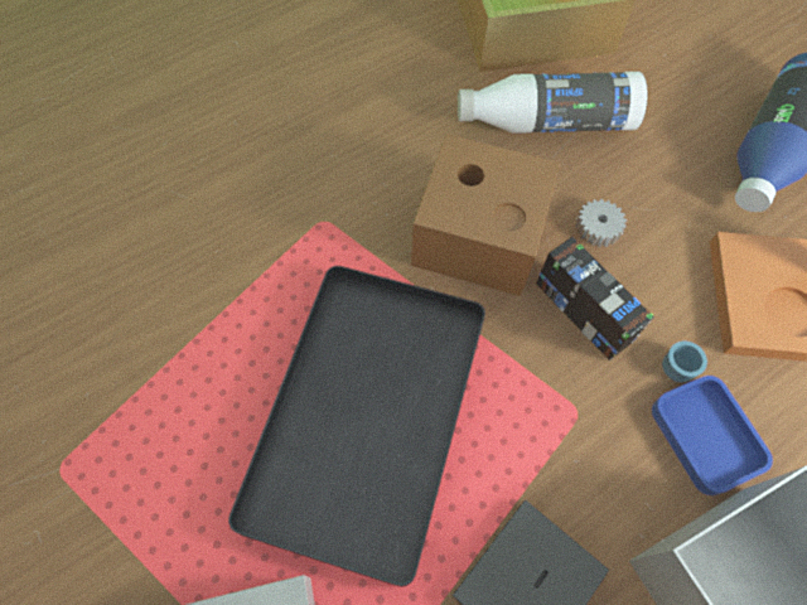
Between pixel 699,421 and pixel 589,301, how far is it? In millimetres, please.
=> 133 mm.
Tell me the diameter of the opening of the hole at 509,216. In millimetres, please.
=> 27 mm.
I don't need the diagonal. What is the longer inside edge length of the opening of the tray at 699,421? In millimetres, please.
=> 77 mm.
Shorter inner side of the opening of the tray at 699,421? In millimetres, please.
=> 55 mm.
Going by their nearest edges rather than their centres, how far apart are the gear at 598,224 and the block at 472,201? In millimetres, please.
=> 32 mm.
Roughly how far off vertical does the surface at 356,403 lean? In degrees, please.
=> 90°.
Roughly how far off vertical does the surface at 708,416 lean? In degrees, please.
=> 90°.
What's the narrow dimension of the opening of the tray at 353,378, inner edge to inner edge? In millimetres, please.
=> 141 mm.
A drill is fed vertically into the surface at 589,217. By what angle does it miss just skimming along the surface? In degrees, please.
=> 88°.
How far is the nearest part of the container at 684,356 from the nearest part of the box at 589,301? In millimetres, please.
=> 27 mm.
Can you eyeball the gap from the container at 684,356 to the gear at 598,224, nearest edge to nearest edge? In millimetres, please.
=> 111 mm.
